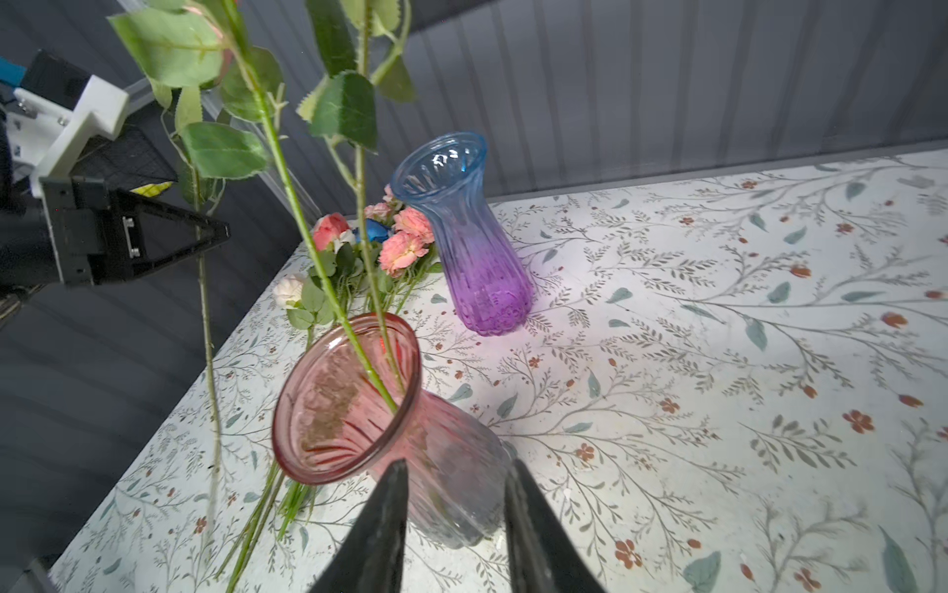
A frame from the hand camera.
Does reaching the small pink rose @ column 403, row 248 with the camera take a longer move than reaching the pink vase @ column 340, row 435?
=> yes
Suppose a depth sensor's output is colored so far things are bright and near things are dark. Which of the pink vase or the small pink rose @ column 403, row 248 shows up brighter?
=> the small pink rose
